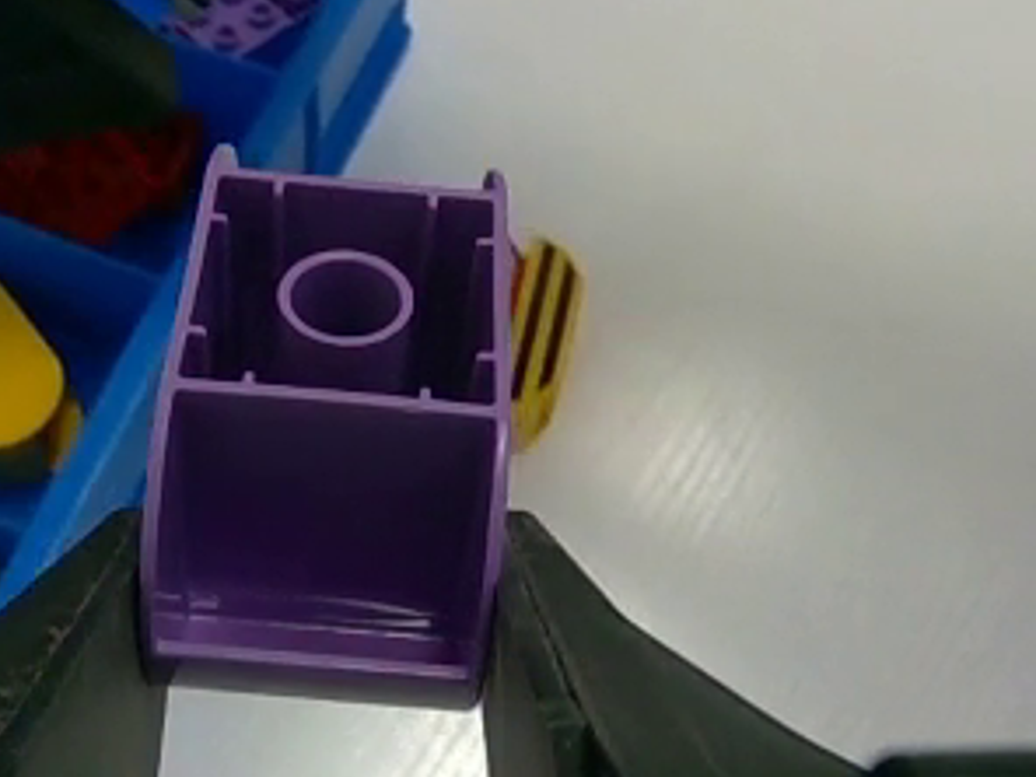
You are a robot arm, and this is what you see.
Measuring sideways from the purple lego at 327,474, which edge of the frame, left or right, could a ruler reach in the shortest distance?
Left.
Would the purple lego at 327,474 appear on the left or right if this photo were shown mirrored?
Right.
